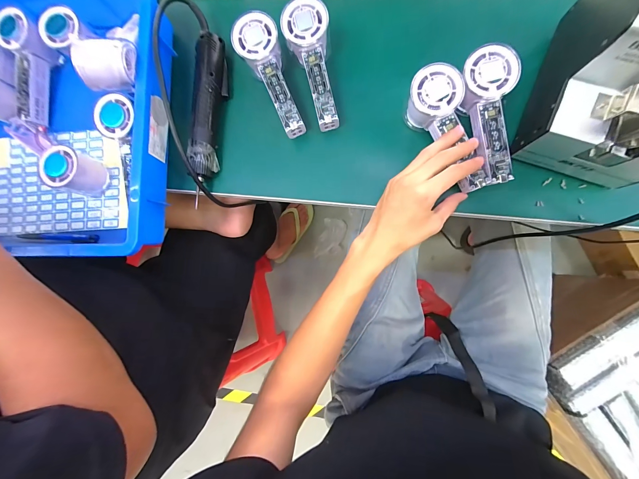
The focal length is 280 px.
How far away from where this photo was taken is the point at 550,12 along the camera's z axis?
1.158 ft

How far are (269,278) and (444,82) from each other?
0.968 metres

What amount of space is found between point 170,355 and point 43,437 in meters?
0.237

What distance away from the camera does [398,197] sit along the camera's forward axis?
0.310 m

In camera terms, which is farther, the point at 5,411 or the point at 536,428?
the point at 536,428

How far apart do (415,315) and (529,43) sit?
17.21 inches

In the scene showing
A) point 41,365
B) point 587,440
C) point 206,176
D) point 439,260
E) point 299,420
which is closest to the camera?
point 41,365

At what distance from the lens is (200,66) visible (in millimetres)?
384

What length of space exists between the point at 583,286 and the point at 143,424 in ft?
3.578

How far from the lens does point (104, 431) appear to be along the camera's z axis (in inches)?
8.94

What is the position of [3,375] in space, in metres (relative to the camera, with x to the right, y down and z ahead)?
(-0.283, 0.122, 0.252)

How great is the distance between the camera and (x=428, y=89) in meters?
0.313

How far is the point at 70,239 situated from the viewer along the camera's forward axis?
411 mm

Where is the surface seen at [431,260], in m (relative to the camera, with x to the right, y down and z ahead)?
(0.435, 0.081, 1.092)

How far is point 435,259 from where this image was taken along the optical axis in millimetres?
1087

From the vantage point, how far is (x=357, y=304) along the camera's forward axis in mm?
347

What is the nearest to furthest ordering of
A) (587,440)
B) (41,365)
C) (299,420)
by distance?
(41,365), (299,420), (587,440)

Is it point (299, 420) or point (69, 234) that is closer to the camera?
point (299, 420)

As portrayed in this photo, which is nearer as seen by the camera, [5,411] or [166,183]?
[5,411]

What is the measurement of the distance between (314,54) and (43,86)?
417 millimetres

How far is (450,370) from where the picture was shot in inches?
18.31

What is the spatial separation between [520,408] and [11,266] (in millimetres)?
652

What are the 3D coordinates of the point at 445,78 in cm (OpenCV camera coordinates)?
(14.1, -17.8, 31.2)
